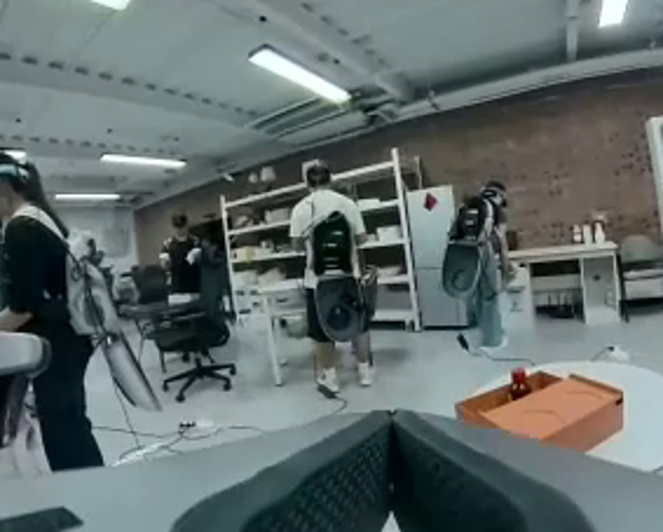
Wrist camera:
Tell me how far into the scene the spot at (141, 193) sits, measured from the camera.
From the lens, the spot at (141, 193) is about 6.5 m away.
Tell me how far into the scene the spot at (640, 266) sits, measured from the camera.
From the lens, the spot at (640, 266) is about 2.8 m away.
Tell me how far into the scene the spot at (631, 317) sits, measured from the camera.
From the lens, the spot at (631, 317) is about 2.8 m away.
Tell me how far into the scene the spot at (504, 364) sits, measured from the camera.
From the lens, the spot at (504, 364) is about 2.6 m away.
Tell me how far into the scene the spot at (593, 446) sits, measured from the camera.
From the lens, the spot at (593, 446) is about 0.5 m away.
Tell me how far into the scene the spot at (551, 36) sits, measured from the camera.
From the lens, the spot at (551, 36) is about 2.8 m away.
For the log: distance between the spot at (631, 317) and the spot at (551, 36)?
The real-world distance between the spot at (631, 317) and the spot at (551, 36) is approximately 3.1 m.
